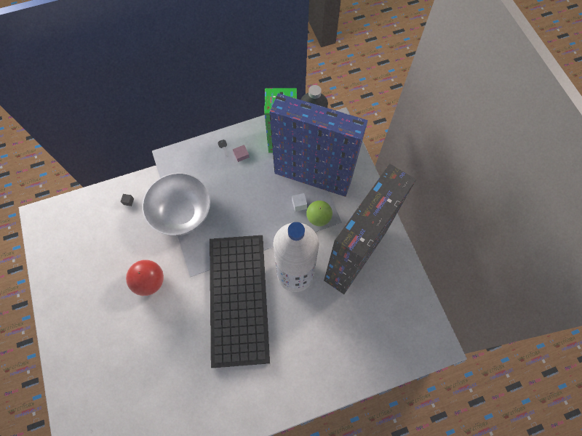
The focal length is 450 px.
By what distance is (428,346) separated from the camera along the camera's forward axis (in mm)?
1017

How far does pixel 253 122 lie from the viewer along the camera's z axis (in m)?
1.24

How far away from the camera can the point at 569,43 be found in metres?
2.39

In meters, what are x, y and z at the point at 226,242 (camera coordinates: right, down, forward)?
(-0.156, 0.059, 1.090)

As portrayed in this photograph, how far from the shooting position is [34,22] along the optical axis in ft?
3.54

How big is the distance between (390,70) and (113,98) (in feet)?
4.84

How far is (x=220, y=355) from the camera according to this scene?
0.99m

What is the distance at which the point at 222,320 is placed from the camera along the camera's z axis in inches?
40.34

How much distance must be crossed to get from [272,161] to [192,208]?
0.24 meters

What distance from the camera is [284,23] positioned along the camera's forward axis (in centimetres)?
135.5

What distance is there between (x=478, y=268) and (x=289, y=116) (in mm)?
673

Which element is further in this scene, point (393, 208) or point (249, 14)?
point (249, 14)

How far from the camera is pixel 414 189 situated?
143.9 centimetres

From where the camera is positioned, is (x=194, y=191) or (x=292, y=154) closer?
(x=292, y=154)

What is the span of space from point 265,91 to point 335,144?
0.773 ft

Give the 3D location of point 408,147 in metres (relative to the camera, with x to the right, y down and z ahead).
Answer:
(0.361, -0.216, 1.382)

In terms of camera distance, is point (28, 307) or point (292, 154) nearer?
point (292, 154)
